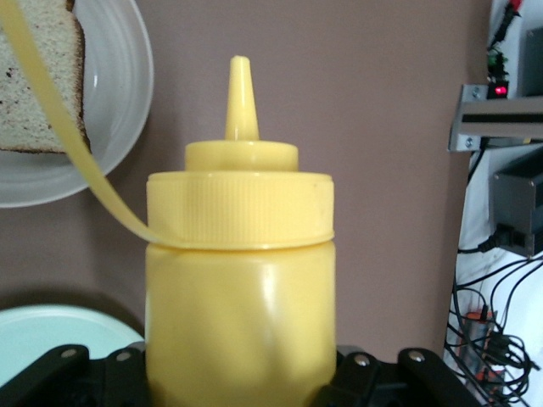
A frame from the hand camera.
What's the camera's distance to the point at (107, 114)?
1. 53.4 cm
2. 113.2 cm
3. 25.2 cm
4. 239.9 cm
3.
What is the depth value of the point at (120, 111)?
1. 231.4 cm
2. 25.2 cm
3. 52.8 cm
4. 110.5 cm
2.
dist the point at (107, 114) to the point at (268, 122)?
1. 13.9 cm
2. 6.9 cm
1.
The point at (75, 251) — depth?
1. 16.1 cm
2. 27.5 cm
2.
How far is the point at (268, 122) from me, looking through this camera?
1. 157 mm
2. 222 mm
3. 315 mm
3.
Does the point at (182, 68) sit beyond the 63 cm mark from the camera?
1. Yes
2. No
2.
